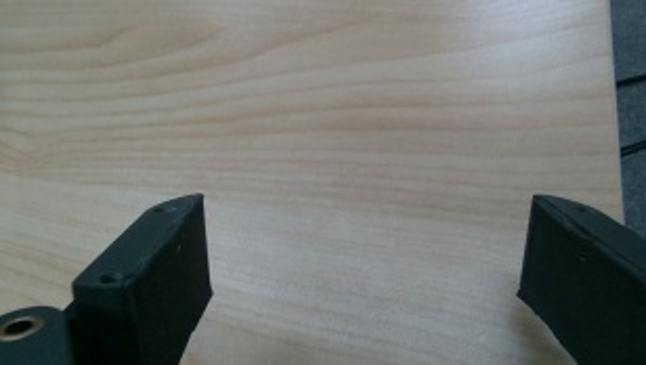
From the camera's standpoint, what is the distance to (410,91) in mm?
158

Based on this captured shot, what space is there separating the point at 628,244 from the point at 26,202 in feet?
0.618

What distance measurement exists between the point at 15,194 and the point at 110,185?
4.1cm

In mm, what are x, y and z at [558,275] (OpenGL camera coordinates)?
(44, -17, -83)

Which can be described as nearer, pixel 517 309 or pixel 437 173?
pixel 517 309

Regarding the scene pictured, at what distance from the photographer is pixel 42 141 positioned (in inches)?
7.38

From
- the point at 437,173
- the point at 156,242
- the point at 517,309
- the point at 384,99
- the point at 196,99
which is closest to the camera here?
the point at 156,242

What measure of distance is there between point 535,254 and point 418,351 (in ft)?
0.130

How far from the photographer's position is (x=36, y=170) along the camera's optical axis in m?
0.179

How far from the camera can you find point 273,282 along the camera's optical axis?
0.131 m

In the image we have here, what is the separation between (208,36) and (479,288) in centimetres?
15.3

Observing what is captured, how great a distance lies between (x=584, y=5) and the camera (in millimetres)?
162

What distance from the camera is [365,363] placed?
0.371ft

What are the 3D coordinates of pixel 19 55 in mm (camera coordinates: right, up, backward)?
(-150, 63, -227)

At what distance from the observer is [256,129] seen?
0.541ft

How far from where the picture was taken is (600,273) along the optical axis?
0.235 feet

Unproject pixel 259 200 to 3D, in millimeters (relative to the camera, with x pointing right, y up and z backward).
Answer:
(-21, -6, -148)

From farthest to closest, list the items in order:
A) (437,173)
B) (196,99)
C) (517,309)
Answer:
1. (196,99)
2. (437,173)
3. (517,309)

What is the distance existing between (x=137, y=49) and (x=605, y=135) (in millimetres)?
189

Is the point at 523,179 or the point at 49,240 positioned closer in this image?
the point at 523,179

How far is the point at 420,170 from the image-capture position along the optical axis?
0.140 metres

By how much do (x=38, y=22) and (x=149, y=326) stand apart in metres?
0.236

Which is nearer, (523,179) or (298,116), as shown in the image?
(523,179)
